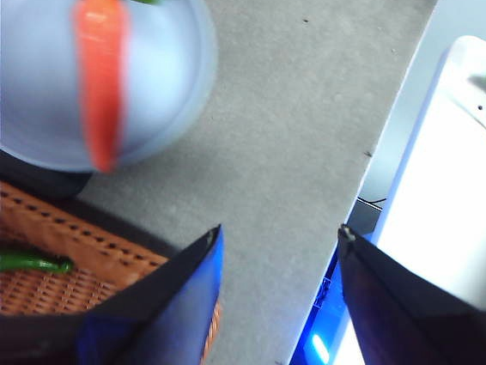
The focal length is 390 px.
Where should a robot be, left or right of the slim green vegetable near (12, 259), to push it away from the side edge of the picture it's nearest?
left
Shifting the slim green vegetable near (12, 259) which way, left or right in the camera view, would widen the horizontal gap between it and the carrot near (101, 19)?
left
